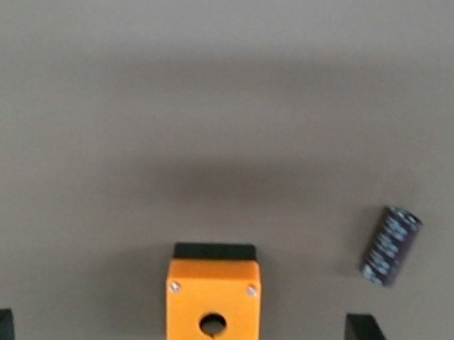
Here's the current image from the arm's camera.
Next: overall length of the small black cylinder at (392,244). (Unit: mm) 65
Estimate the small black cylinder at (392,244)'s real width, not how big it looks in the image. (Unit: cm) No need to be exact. 3
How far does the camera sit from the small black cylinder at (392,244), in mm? 464
